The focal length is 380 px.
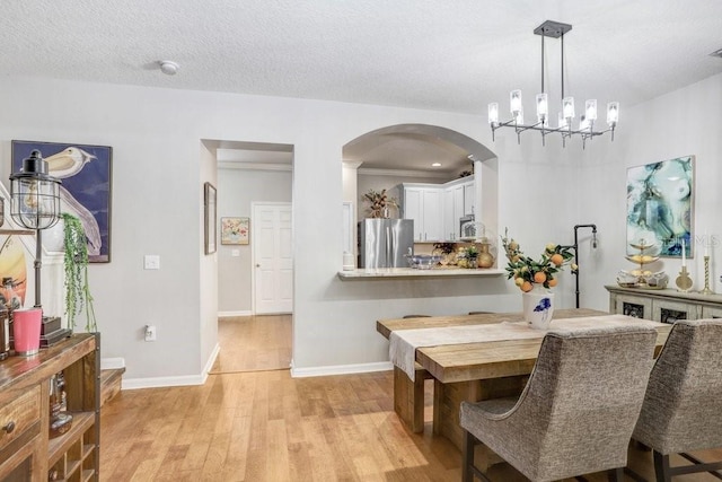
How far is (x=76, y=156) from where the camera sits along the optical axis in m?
3.09

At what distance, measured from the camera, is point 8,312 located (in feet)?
4.36

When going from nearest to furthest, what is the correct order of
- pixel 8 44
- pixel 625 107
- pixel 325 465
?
pixel 325 465 < pixel 8 44 < pixel 625 107

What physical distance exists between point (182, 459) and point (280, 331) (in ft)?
10.2

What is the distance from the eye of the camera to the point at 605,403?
1.45 meters

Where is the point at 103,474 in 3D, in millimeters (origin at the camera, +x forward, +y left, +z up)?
(2043, 1393, -1262)

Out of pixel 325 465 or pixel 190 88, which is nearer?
pixel 325 465

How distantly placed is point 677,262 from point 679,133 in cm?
113

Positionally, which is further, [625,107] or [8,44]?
[625,107]

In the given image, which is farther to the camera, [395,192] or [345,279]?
[395,192]

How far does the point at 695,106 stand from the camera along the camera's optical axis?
320 cm

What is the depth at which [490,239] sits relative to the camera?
4.18 metres

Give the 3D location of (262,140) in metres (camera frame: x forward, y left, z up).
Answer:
(3.45, 0.90, 0.92)

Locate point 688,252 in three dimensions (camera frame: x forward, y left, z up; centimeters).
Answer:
(321, -279, -10)

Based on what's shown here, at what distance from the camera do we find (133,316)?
3230 mm

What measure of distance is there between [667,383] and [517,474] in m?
0.90

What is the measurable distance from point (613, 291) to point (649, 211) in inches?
32.6

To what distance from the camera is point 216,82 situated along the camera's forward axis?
316 centimetres

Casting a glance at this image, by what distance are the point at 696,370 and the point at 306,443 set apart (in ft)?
6.73

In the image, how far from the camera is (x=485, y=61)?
2.80 m

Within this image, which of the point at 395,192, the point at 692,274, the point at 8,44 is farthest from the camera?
the point at 395,192

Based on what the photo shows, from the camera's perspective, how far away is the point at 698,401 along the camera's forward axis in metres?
1.65

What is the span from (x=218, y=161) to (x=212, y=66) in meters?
3.45
